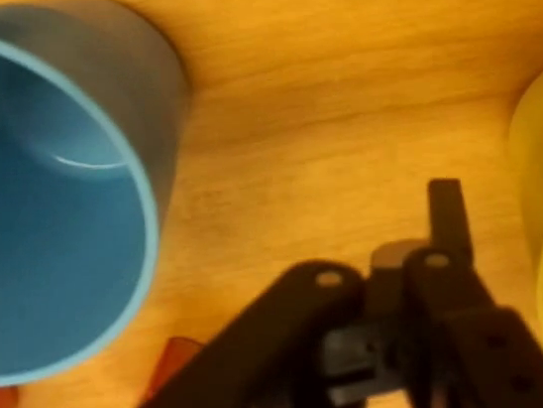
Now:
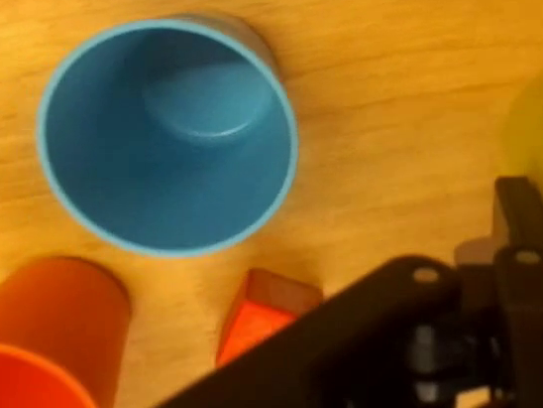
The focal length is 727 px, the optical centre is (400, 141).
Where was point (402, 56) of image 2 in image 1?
[365, 54]
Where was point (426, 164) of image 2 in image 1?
[403, 201]
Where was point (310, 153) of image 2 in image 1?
[242, 188]
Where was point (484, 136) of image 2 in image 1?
[482, 164]
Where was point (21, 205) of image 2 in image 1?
out of view
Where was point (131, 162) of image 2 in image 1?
out of view
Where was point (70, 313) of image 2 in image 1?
out of view
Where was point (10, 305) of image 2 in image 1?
out of view
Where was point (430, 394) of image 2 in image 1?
on the gripper
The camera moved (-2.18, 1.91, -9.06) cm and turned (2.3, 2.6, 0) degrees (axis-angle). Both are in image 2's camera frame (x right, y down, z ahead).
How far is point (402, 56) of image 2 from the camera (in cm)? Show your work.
In image 1: (365, 54)
Lens distortion: small
Without the rotation = (365, 54) rotated by (-2.3, -2.6, 0) degrees = (332, 83)
Disparity in x = 332 - 402 = -70 px
Pixels from centre = 332 - 400 = -68 px
Depth = (focal length * move right - pixels from centre * move ahead) / disparity = (727 * (-2.18) - (-68) * (-9.06)) / (-70) = (-1584.86 - 616.08) / (-70) = -2200.94 / (-70) = 31.4 cm
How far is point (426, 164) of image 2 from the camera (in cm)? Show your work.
In image 1: (403, 201)
Lens distortion: small
Without the rotation = (403, 201) rotated by (-2.3, -2.6, 0) degrees = (370, 231)
Disparity in y = 231 - 164 = 67 px
Pixels from centre = 231 - 141 = 90 px
Depth = (focal length * move down - pixels from centre * move ahead) / disparity = (727 * 1.91 - 90 * (-9.06)) / 67 = (1388.57 - (-815.4)) / 67 = 2203.97 / 67 = 32.9 cm
